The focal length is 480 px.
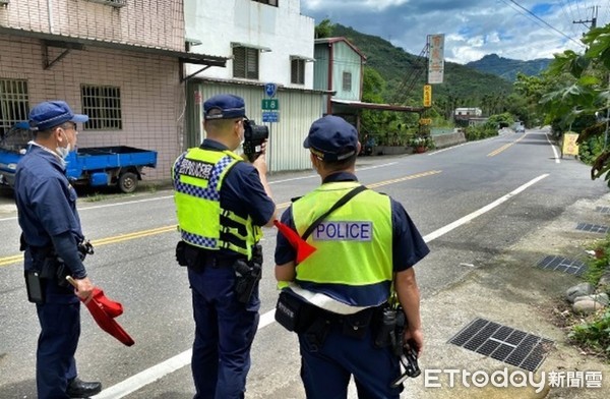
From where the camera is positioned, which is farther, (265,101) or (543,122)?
(265,101)

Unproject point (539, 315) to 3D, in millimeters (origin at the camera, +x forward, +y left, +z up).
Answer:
(4805, -2363, -1164)

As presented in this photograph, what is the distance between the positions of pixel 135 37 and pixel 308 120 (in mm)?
8810

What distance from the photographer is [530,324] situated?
459 centimetres

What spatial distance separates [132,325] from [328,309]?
2944mm

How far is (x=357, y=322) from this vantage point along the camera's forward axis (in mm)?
2131

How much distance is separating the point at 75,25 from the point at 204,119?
12174mm

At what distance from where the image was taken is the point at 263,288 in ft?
18.0

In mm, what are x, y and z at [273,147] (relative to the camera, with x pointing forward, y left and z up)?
(19359, 1260, 2127)

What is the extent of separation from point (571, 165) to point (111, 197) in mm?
19804

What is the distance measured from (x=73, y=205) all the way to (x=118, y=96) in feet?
40.4

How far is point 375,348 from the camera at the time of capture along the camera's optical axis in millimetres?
2174

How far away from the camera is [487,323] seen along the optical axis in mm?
4594

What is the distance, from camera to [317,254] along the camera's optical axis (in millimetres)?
2170

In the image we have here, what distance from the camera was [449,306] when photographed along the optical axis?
4.97m

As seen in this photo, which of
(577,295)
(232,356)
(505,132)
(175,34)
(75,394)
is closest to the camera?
(232,356)

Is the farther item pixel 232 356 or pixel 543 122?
pixel 543 122

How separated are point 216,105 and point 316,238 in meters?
1.09

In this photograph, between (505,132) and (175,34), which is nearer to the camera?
(175,34)

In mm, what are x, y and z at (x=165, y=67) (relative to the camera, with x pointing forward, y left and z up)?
(15328, 4497, 4236)

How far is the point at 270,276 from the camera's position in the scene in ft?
19.5

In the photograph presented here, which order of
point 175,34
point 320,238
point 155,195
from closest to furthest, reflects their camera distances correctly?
point 320,238 → point 155,195 → point 175,34

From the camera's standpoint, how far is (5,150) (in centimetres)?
1108
